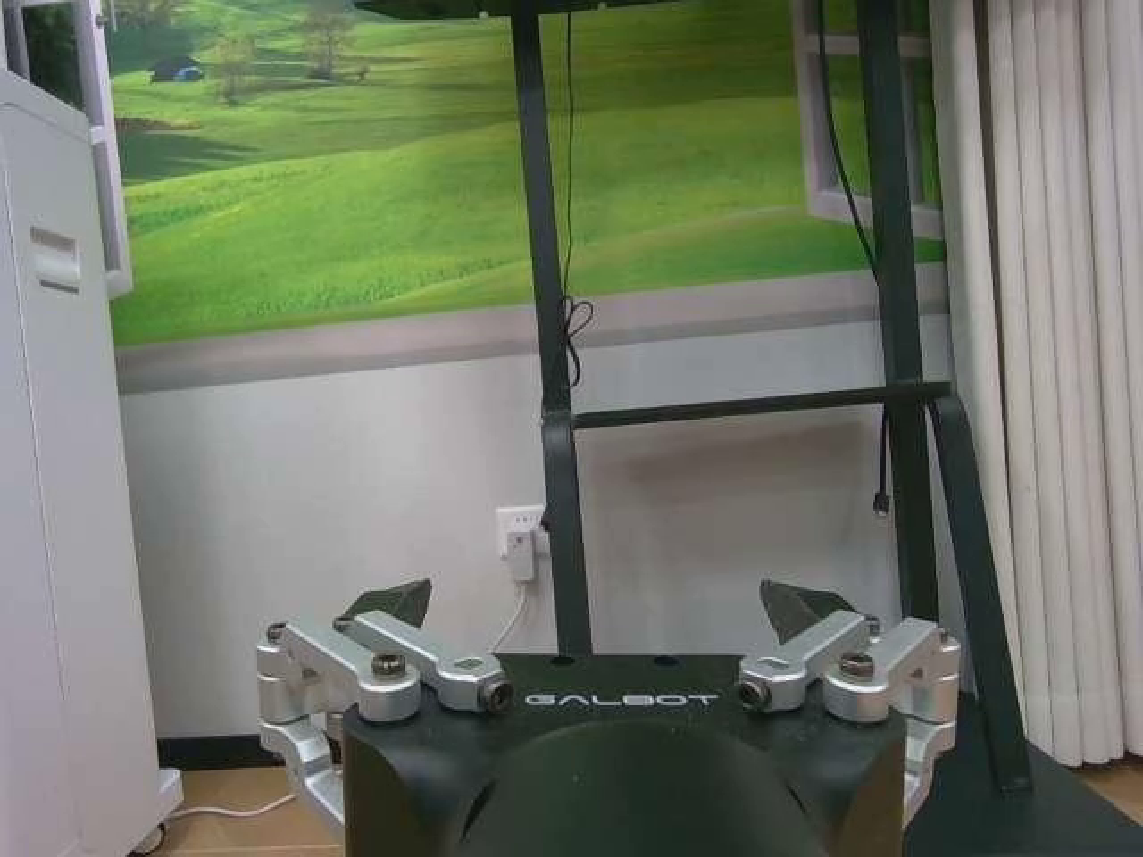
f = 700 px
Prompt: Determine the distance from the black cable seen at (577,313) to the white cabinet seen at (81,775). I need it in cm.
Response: 93.7 centimetres.

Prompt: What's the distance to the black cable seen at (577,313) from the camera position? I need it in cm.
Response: 118.1 centimetres.

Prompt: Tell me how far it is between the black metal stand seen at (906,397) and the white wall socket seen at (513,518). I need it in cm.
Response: 63.6 centimetres.

